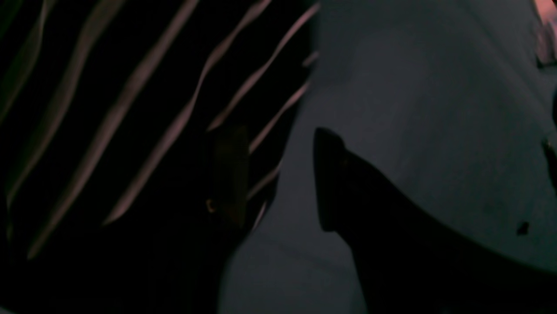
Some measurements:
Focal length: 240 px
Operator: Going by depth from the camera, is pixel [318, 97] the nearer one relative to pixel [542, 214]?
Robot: yes
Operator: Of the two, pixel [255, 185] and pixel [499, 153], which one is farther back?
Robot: pixel [499, 153]
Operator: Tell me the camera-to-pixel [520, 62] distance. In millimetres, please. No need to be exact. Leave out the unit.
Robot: 229
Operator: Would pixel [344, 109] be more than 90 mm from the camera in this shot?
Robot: yes
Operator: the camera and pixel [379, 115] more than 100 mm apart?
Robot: yes
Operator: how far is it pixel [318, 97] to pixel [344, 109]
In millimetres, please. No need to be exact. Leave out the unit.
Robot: 23
